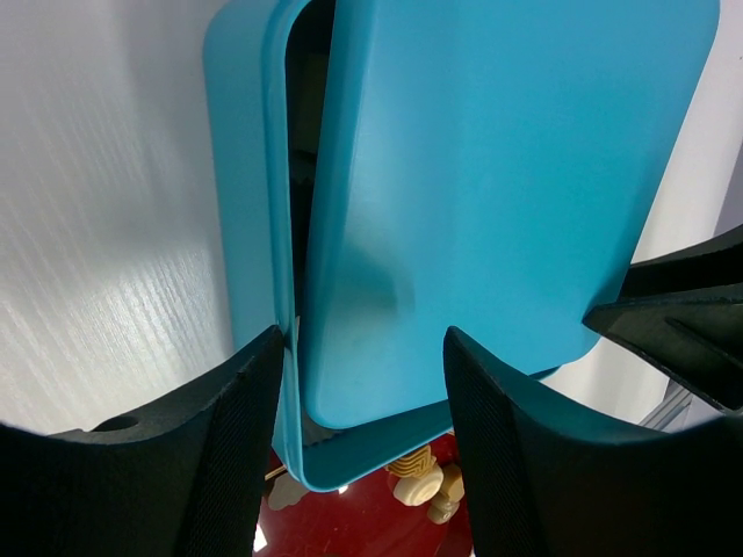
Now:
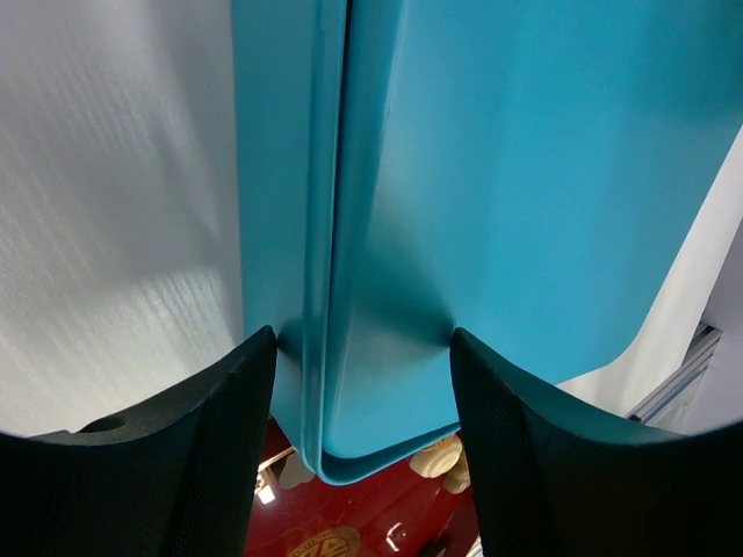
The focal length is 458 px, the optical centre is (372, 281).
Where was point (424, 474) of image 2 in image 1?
[407, 502]
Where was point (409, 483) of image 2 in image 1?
[393, 512]
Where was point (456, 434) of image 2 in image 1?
[437, 463]
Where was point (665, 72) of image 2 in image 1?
[581, 145]
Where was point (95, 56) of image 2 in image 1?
[126, 138]
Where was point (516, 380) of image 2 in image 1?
on the gripper
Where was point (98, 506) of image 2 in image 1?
on the gripper
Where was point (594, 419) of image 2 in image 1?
on the gripper
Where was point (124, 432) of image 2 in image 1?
on the gripper
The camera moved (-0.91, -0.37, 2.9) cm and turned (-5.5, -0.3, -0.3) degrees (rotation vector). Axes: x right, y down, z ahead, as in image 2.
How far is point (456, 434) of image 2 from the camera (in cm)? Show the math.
Same point in image 1: (437, 463)
Lens distortion: small
With the camera's turn undone = (437, 463) rotated by (5.5, 0.3, 0.3) degrees = (436, 414)
Shift in x = 436 - 456 = -20 px
Pixels from centre = 436 - 372 = 64 px
Depth = (focal length * move right - pixels from centre * move ahead) / shift = (458 * (-0.91) - 64 * 2.9) / (-20) = (-416.78 - 185.6) / (-20) = -602.38 / (-20) = 30.1 cm
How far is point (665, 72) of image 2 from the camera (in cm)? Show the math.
Same point in image 1: (581, 145)
Lens distortion: small
With the camera's turn undone = (581, 145) rotated by (5.5, 0.3, 0.3) degrees = (592, 96)
Shift in x = 592 - 665 = -73 px
Pixels from centre = 592 - 372 = 220 px
Depth = (focal length * move right - pixels from centre * move ahead) / shift = (458 * (-0.91) - 220 * 2.9) / (-73) = (-416.78 - 638) / (-73) = -1054.78 / (-73) = 14.4 cm
